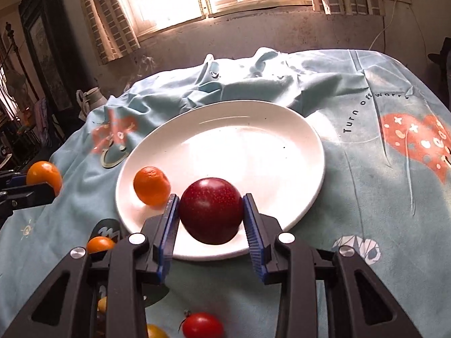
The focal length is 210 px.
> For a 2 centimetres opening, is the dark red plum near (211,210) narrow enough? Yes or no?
no
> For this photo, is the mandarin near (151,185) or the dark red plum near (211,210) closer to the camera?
dark red plum
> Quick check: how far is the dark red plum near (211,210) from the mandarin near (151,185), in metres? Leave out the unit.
0.127
